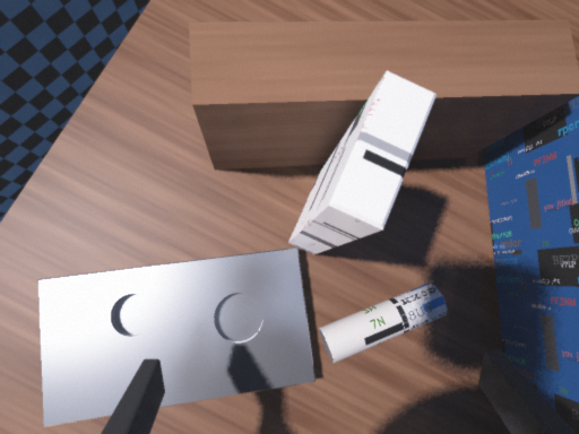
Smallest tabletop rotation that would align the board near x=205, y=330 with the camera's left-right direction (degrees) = 7
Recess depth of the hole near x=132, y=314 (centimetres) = 0.5
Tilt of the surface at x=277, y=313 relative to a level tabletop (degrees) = 0
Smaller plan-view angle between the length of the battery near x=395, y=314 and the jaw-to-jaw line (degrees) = 19
